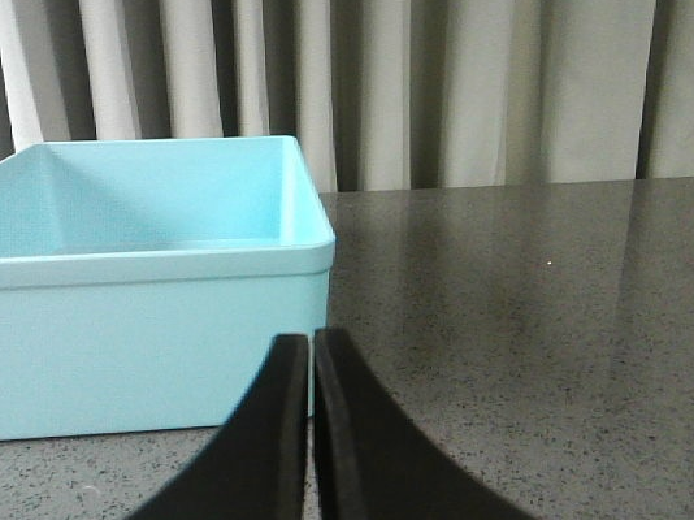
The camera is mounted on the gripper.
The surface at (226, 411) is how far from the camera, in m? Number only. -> 0.329
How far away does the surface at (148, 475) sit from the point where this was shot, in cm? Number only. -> 30.3
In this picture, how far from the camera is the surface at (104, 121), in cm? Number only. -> 70.9
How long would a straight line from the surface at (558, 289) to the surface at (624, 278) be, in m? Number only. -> 0.065
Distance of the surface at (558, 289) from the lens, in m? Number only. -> 0.507
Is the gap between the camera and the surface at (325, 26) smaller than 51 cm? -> Nope.
